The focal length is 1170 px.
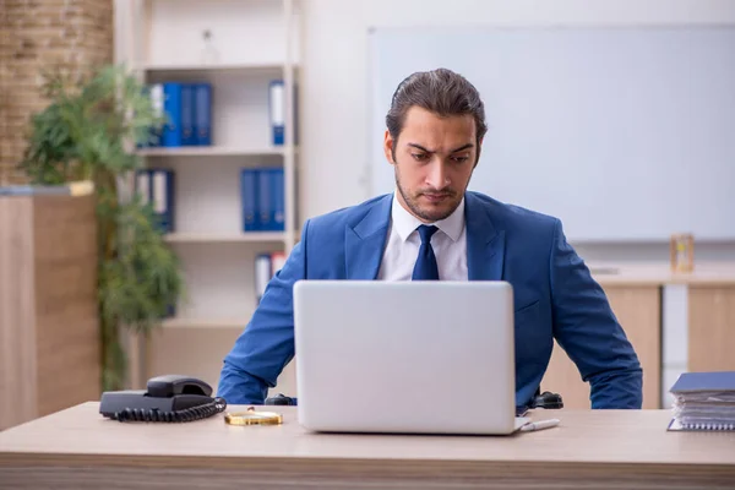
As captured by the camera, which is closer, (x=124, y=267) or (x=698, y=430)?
(x=698, y=430)

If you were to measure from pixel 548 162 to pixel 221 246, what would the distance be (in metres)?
1.81

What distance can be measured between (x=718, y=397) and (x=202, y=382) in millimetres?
998

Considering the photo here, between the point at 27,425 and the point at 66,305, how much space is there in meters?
3.34

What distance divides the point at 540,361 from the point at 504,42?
11.5 ft

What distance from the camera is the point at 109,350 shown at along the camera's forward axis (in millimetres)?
5898

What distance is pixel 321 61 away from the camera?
616 centimetres

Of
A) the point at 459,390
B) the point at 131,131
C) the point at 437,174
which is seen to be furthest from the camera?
the point at 131,131

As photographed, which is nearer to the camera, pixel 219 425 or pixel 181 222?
pixel 219 425

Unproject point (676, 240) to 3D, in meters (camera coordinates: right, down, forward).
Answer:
(1.52, -0.02, 5.75)

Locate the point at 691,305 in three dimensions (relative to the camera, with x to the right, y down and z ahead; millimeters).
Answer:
(1462, 274, 5273)

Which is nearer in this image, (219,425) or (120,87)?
(219,425)

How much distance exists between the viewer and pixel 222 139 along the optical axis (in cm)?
625

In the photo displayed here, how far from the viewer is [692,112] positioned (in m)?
5.94

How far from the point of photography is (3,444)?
206cm

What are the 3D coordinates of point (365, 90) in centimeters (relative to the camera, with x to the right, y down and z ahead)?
(-1, -81, 614)

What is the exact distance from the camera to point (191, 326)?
616 centimetres

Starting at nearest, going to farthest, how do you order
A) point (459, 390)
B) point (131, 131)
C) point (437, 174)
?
point (459, 390) < point (437, 174) < point (131, 131)

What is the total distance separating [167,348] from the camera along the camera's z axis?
6.43 meters

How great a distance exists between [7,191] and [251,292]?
5.14 feet

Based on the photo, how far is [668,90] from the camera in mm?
5941

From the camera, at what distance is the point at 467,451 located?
6.32 feet

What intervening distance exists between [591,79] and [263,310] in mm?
3601
